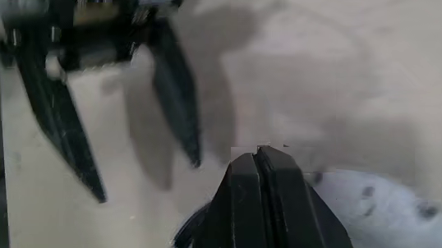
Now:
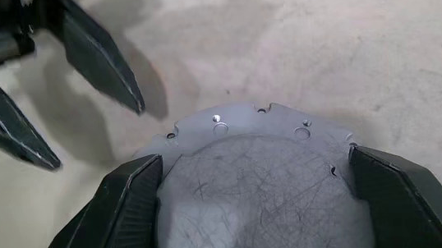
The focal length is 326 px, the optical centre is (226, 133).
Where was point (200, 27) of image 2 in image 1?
[291, 75]
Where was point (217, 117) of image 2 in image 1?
moved
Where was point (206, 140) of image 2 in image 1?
hidden
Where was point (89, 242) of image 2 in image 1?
on the gripper
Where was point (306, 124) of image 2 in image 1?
out of view
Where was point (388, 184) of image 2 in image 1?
on the gripper
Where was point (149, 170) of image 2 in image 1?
on the gripper
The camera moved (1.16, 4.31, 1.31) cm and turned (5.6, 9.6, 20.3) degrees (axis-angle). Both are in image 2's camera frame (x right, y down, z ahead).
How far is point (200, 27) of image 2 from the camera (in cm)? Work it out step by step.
Same point in image 1: (291, 75)
Lens distortion: small
Without the rotation = (291, 75) rotated by (-5.6, -9.6, -20.3) degrees = (218, 99)
Shift in y = 99 - 27 = 72 px
Pixels from centre = 99 - 133 = -34 px
Depth = (focal length * move down - pixels from centre * move ahead) / shift = (326 * 4.31 - (-34) * 1.31) / 72 = (1405.06 - (-44.54)) / 72 = 1449.6 / 72 = 20.1 cm
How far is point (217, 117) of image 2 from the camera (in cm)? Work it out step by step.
Same point in image 1: it moved, so can't triangulate
Depth ≈ 11.7 cm
